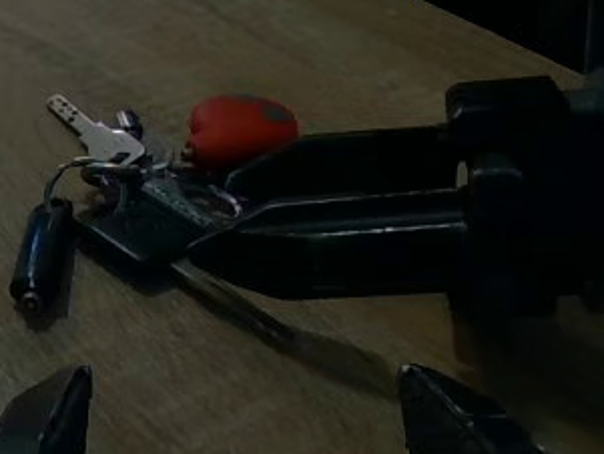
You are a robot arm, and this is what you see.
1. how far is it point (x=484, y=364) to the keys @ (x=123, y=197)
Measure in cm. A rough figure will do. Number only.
13
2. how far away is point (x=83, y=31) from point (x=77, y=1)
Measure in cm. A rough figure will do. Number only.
4
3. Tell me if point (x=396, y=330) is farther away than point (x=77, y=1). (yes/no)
no
